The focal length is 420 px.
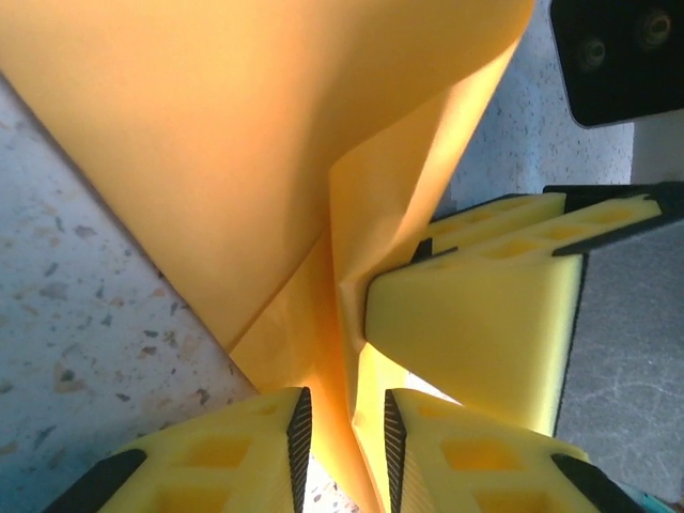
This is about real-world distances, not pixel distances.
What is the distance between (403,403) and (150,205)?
5.9 centimetres

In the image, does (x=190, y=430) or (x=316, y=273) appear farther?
(x=316, y=273)

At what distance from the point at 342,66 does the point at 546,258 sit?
5.9cm

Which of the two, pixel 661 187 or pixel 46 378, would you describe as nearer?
pixel 46 378

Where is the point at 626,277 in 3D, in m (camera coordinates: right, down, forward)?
(0.048, 0.004, 0.069)

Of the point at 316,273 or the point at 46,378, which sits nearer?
the point at 46,378

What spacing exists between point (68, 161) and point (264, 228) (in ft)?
0.122

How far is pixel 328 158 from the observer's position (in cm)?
9.6

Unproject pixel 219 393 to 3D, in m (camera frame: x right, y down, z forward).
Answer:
(-0.026, 0.029, 0.087)

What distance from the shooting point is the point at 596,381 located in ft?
0.235

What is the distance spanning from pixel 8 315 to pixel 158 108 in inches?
1.56

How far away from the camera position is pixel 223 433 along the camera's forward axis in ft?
0.230

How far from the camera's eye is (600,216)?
0.086 m

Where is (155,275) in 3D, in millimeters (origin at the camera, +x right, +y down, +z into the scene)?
(-33, 3, 74)

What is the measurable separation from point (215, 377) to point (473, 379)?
0.169 ft

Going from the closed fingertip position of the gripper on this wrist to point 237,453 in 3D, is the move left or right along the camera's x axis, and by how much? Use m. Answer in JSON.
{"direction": "left", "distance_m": 0.019}

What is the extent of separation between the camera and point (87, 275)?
2.62 inches

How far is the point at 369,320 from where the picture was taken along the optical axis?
88 mm

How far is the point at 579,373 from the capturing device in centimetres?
7.1

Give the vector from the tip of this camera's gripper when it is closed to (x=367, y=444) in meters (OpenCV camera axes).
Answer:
(0.005, 0.014, 0.013)

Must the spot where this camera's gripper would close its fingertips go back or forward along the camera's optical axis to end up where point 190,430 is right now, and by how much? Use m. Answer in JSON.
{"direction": "back", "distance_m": 0.023}

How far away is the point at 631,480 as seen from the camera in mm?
77

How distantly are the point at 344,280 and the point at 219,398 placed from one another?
3.6 cm

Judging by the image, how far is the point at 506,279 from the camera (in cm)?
7.1

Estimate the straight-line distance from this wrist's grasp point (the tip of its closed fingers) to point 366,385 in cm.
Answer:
0.8
